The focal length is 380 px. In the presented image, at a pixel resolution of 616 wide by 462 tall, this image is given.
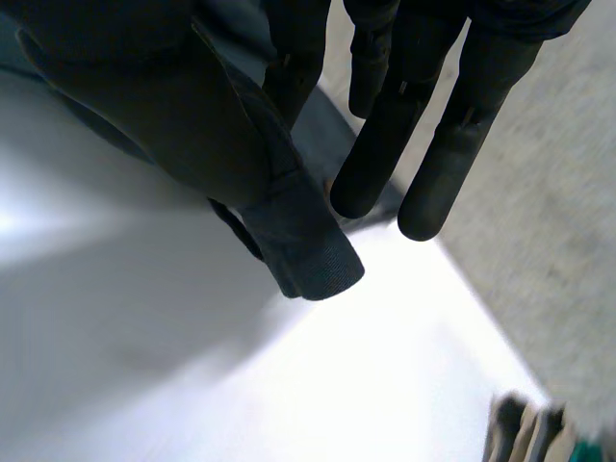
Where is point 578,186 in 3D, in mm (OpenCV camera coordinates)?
(360, -55, 494)

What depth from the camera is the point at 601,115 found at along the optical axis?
1.541ft

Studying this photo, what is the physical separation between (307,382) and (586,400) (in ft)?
1.752

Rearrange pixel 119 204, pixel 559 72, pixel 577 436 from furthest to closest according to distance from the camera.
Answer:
pixel 559 72, pixel 577 436, pixel 119 204

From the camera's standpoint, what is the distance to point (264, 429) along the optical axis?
0.179 meters

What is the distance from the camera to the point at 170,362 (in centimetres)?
16.5

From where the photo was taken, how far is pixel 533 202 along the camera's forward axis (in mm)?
522

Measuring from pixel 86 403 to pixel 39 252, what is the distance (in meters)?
0.063

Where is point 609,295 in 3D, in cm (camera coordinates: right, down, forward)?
(40.5, 8.9, 49.9)

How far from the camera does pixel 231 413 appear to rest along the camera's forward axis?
17.2 centimetres

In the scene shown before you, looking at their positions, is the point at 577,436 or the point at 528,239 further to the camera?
the point at 528,239

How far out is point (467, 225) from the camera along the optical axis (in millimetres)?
569

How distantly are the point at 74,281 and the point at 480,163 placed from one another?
0.536 metres

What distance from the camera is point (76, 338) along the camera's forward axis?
144mm

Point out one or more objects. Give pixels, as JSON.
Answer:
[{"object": "cloth", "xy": [306, 243]}]

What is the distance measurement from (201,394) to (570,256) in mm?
535

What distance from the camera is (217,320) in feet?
0.640

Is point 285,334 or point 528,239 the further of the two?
point 528,239
